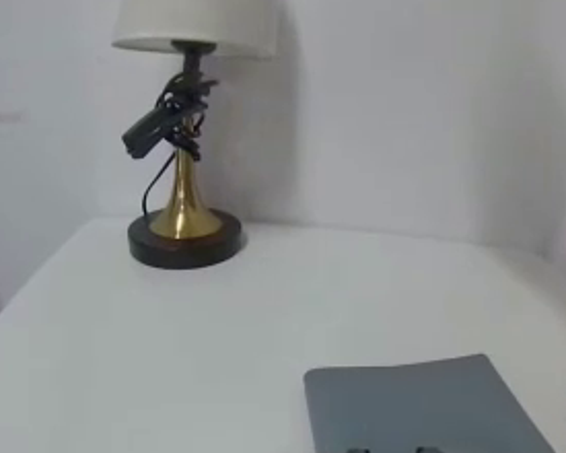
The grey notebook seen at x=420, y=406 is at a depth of 6.5 in.
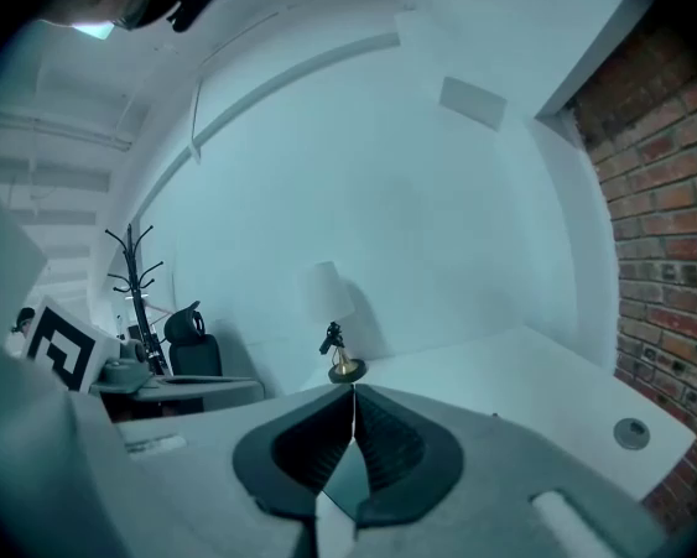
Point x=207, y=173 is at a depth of 35.1 in.
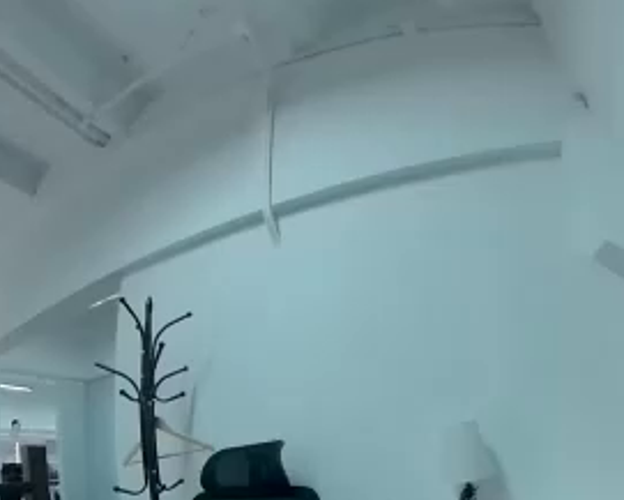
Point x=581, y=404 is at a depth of 32.5 in.
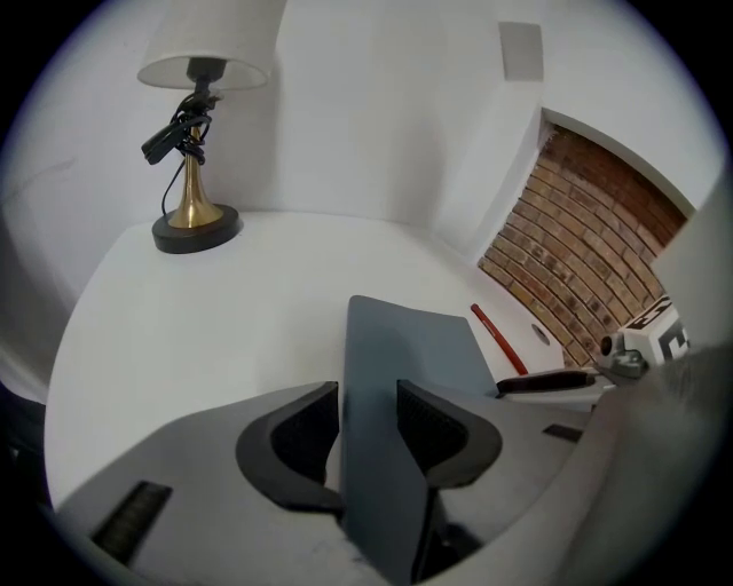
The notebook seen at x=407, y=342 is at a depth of 6.0 in.
